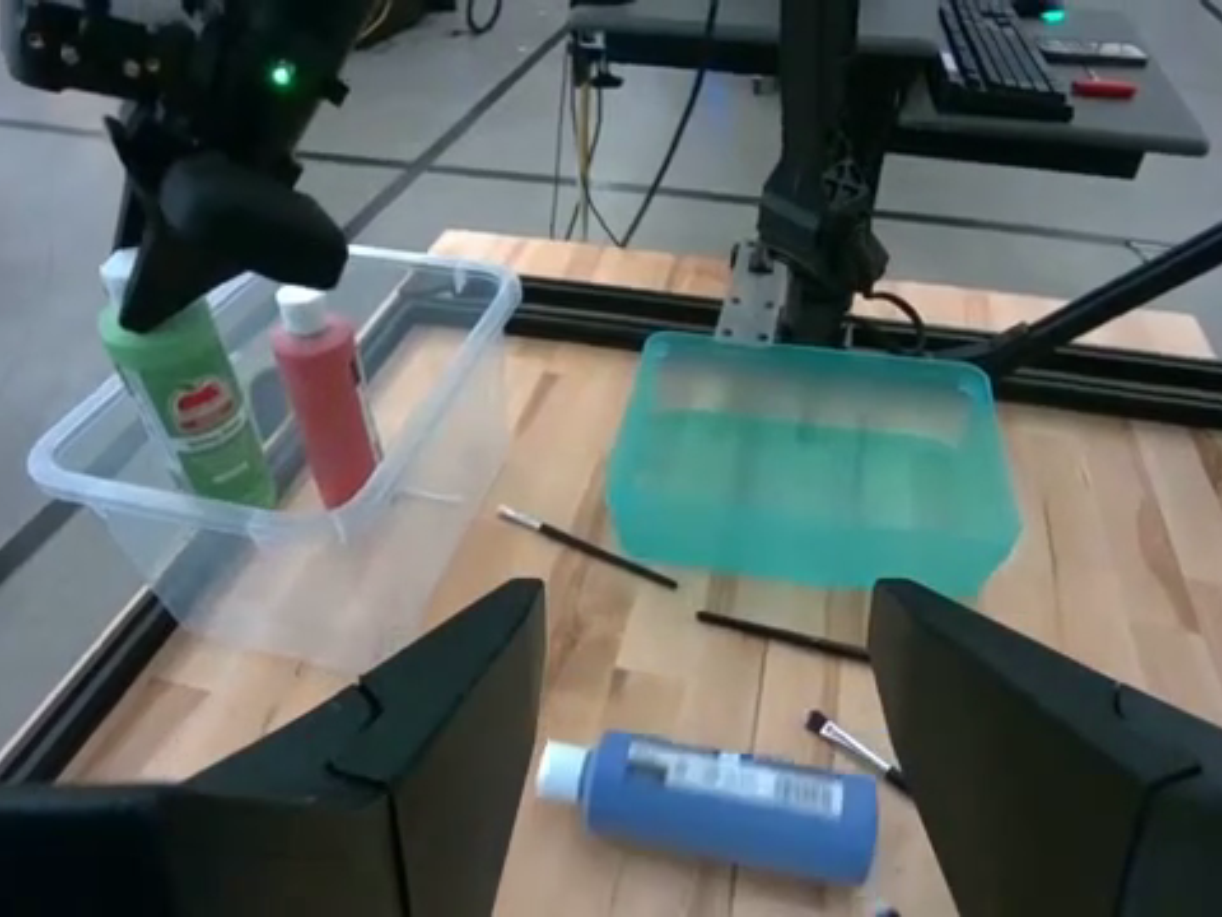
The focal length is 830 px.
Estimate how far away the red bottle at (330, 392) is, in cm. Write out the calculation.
Real size ≈ 4.3 cm
Edge pixels: (288, 401), (360, 386)
Size in pixels = sqrt((360 - 288)^2 + (401 - 386)^2) = 74 px
Distance from the camera = focal length * real size / size in pixels = 830 * 4.3 / 74 = 48.2 cm
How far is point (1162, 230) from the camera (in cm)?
268.5
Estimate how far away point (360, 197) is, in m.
2.933
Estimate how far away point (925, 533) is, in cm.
49.2
